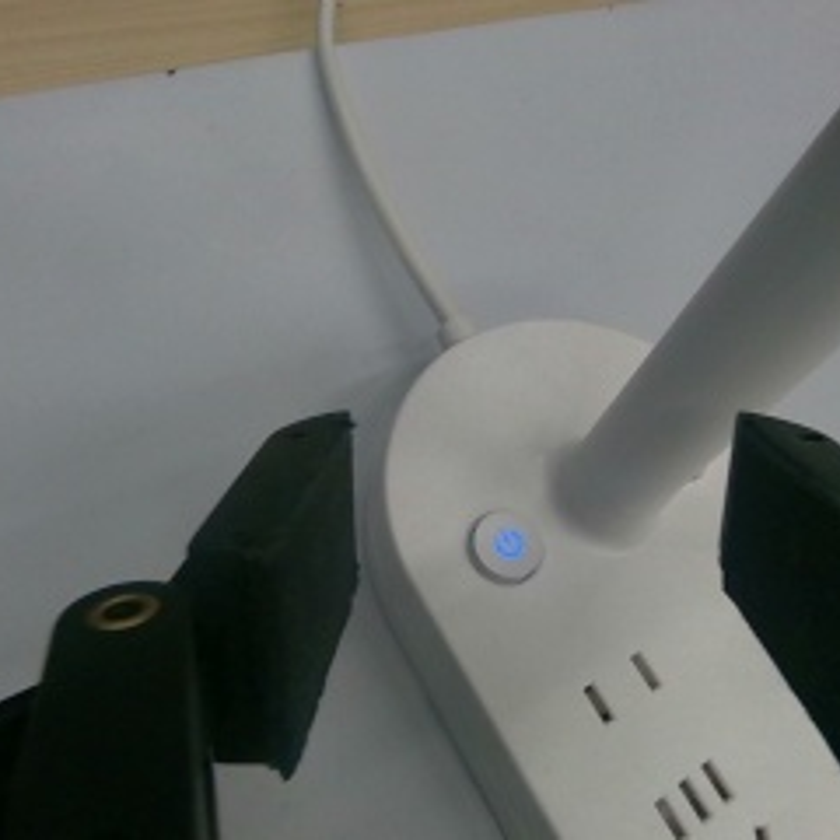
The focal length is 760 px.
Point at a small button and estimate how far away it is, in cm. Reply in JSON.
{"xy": [505, 547], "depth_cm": 15.9}
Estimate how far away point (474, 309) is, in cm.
23.2
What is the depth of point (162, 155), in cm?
23.0
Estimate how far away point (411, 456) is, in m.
0.17
